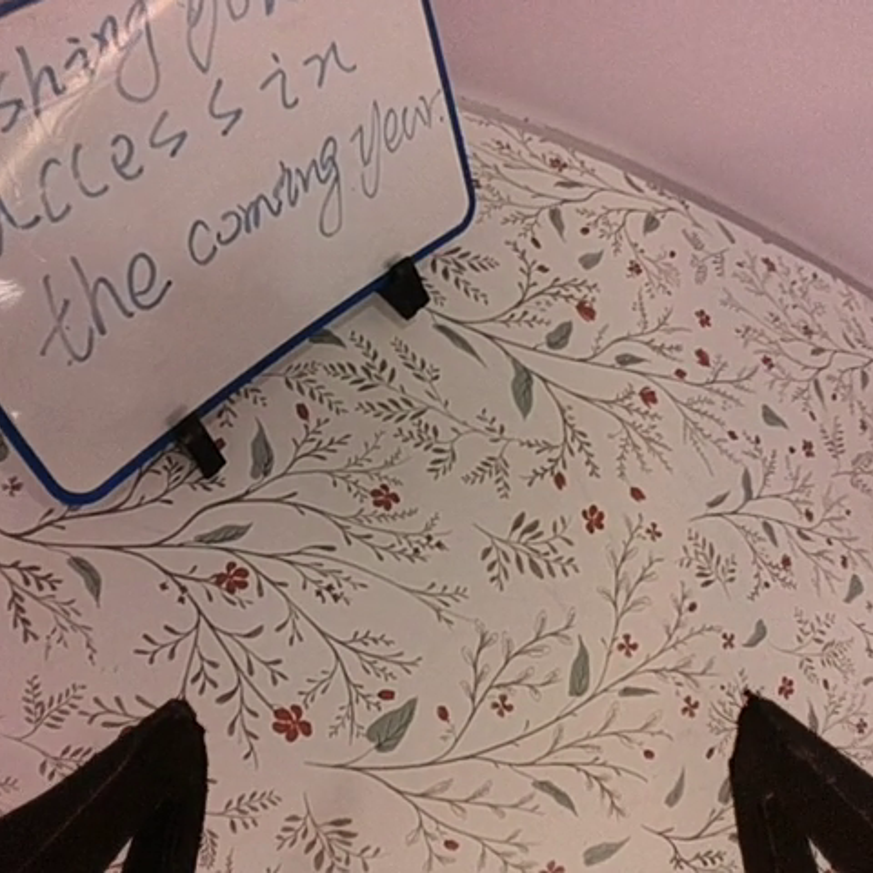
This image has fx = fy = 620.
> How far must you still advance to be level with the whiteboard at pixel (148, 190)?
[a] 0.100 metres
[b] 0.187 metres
b
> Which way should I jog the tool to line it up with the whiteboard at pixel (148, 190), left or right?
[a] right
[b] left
b
